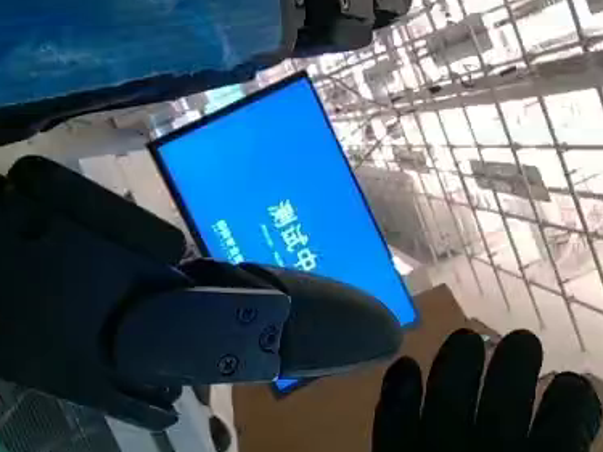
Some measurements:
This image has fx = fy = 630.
> depth from camera for point (41,451)
Answer in m. Number only.
1.54
> Which is the far one, point (155,443) or point (10,414)?
point (10,414)
> Can you tell how far point (291,121) is from the camera? Answer in m. Number only.
1.35
> Between point (430,320) and point (55,435), which is further from where the shot was taken?
point (430,320)
> Checking: how far is point (10,414) from point (430,320)? Answer in m. Number only.
3.21
> Are the camera and point (232,129) separated by more than 0.76 meters?
Yep
> Not the pixel distance, the real one: how far is point (232,129) from point (291,121)? Answer in m. Number only.
0.13
